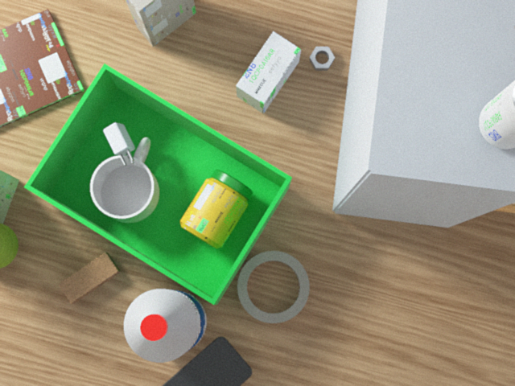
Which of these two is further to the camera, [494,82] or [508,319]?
[508,319]

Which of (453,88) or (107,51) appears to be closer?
(453,88)

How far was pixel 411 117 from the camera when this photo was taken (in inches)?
37.71

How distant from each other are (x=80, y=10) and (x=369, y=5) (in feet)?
1.537

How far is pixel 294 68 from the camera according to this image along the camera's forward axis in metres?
1.407

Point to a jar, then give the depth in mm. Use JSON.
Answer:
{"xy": [216, 208], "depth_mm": 1309}

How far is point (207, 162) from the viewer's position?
1.387 meters

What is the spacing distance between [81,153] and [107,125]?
0.187 ft

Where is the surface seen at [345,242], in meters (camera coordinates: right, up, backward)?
(0.129, -0.072, -1.377)

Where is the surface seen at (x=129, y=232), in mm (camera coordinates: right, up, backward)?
(-186, -57, -1375)

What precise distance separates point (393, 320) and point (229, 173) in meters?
0.320

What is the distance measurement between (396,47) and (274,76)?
1.262 feet

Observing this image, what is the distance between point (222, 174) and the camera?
52.04 inches

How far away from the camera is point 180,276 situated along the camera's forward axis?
1.368 m

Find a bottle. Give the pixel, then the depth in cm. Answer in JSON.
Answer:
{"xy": [164, 324], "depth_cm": 105.5}

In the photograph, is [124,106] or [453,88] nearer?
[453,88]

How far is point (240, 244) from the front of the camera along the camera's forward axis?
1.374m

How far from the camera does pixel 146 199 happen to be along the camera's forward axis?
1.377m

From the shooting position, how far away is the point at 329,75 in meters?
1.406
